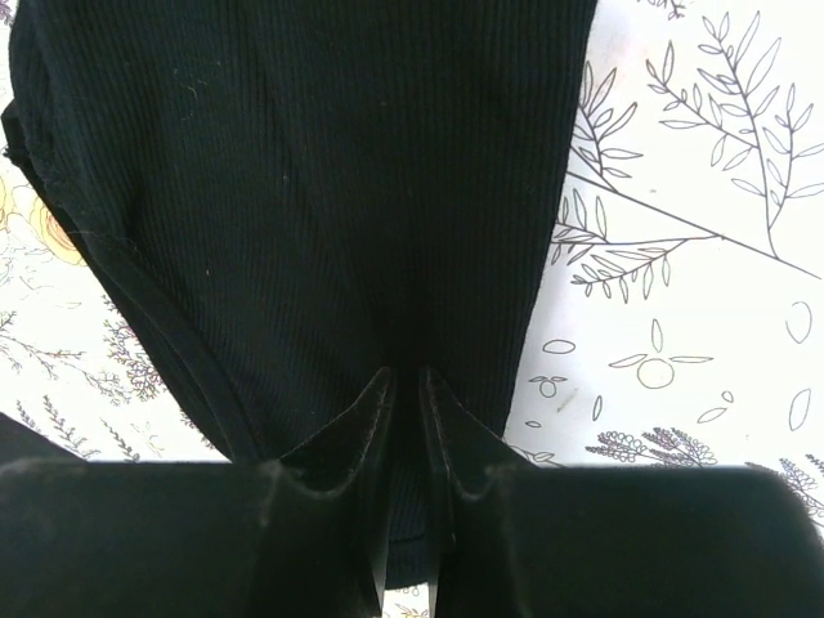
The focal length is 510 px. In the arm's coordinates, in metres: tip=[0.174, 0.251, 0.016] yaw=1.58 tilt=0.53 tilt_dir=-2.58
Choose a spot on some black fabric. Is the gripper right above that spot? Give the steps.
Black fabric: at (307, 192)
Going straight down, the gripper lands at: (407, 379)
Gap right in the image ~ -0.025 m
Gap up in the image ~ 0.054 m
Image right, in the arm's axes = (cos(yaw), sin(yaw)) = (cos(1.58), sin(1.58)) = (-0.009, 1.000)
Image up, in the arm's axes = (-sin(yaw), cos(yaw)) = (-1.000, -0.009)
Move = gap right * image right + gap up * image up = -0.025 * (-0.009, 1.000) + 0.054 * (-1.000, -0.009) = (-0.054, -0.025) m
Goal = tip + move = (0.174, 0.251) + (-0.054, -0.025) = (0.120, 0.226) m
Distance to move = sqrt((-0.054)**2 + (-0.025)**2) = 0.060 m
Lined up (within 0.02 m)? 0.060 >= 0.02, so no
